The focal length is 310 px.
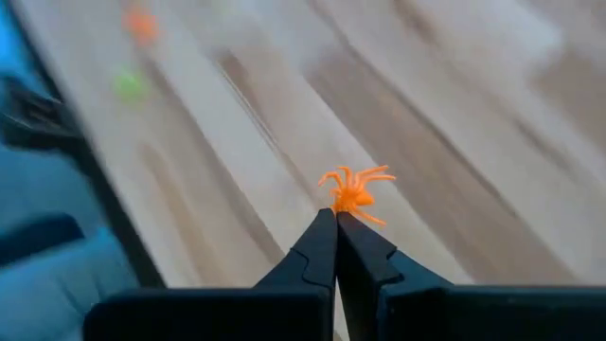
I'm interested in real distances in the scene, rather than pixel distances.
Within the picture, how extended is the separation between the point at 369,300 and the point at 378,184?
0.14 metres

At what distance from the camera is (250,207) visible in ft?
0.74

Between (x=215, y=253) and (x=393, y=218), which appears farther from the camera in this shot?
(x=215, y=253)

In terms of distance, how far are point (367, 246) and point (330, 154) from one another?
0.457 feet

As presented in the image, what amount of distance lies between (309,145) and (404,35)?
0.10m

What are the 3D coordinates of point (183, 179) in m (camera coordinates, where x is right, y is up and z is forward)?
(-0.101, -0.007, 0.245)

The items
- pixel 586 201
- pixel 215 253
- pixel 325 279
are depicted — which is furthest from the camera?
pixel 215 253

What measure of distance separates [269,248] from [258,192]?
0.04 m

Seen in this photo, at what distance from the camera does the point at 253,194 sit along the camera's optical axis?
0.742ft

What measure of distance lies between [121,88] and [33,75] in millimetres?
117

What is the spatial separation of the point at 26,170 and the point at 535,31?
1.364ft

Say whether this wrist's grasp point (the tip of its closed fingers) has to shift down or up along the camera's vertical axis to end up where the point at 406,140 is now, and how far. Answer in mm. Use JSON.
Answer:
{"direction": "up", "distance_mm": 38}

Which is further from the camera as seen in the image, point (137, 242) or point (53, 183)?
point (53, 183)

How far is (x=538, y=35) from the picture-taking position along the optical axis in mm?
184

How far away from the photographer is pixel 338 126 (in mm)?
214

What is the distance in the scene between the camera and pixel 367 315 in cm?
6.8

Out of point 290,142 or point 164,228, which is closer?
point 290,142

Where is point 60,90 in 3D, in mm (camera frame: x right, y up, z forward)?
(-245, 79, 298)

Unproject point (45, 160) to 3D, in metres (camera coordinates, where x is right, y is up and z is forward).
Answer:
(-0.237, 0.009, 0.274)

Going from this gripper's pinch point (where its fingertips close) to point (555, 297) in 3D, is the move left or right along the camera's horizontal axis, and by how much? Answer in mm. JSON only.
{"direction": "right", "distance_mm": 18}

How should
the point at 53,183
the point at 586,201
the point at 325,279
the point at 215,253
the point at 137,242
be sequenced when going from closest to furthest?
the point at 325,279 < the point at 586,201 < the point at 215,253 < the point at 137,242 < the point at 53,183

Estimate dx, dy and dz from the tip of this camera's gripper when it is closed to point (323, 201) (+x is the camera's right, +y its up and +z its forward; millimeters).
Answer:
(-1, -2, 102)

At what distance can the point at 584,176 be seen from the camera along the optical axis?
0.555 feet

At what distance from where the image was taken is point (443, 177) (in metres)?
0.19

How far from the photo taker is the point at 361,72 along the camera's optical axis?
0.699 ft

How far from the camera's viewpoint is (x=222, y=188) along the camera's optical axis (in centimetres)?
23.4

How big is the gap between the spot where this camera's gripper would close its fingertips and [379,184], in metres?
0.10
